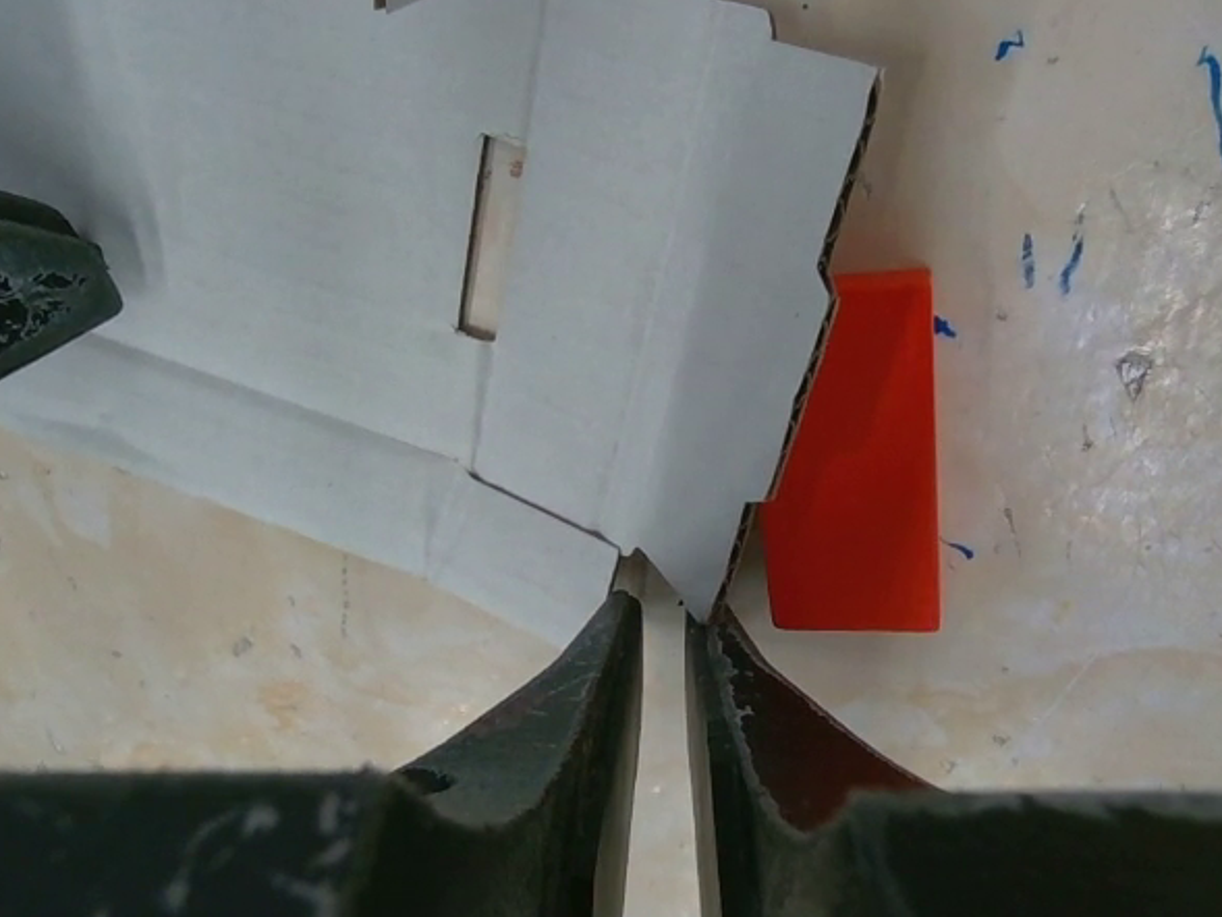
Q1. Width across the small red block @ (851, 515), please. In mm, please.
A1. 19 millimeters

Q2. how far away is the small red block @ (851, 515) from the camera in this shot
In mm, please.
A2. 123 millimeters

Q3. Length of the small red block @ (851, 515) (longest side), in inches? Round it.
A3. 2 inches

